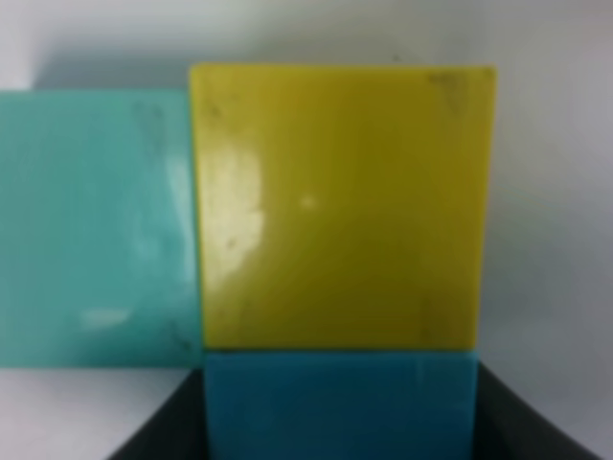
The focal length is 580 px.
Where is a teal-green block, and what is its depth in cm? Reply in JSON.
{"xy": [97, 225], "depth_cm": 8.4}
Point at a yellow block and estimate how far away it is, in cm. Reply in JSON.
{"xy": [340, 205], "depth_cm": 7.9}
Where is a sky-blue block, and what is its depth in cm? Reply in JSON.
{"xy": [340, 403], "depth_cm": 8.6}
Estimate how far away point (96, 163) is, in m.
0.082
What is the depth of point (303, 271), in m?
0.081
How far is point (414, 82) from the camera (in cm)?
7.6
